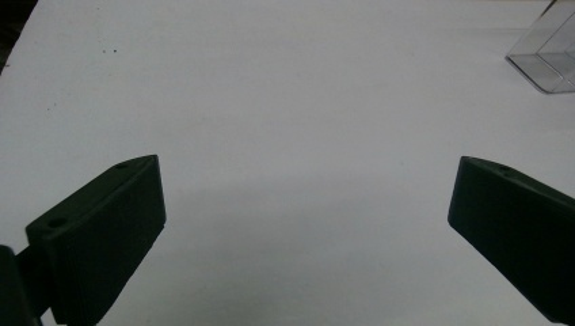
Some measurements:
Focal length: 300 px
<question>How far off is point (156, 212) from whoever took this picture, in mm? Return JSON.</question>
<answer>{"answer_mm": 84}</answer>
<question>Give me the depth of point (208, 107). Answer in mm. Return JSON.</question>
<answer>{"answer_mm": 202}</answer>
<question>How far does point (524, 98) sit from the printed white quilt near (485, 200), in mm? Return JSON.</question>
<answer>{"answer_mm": null}</answer>
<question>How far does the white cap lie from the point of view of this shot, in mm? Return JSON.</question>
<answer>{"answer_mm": null}</answer>
